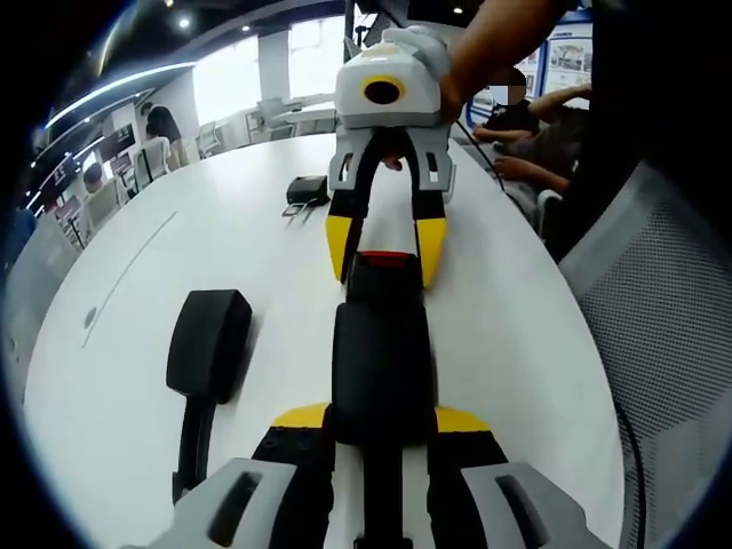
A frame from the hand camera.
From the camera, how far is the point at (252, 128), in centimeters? Roughly 318.9 cm.
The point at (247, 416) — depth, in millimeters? Somewhere near 115 mm.
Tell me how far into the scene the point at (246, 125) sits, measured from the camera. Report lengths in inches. It's roughly 123.3 in from the lens.
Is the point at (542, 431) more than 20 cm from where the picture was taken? No.
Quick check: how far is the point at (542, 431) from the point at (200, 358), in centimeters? ~20.9 cm
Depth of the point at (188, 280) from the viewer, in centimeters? The depth is 19.0 cm.
